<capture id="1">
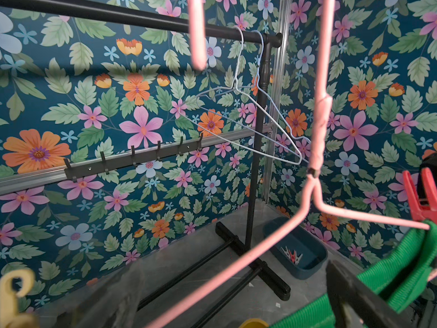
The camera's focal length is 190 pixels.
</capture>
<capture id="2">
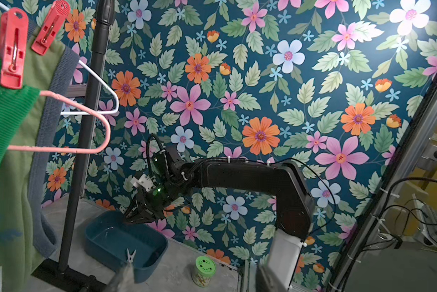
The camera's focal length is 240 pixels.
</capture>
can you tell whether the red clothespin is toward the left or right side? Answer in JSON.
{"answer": "left"}
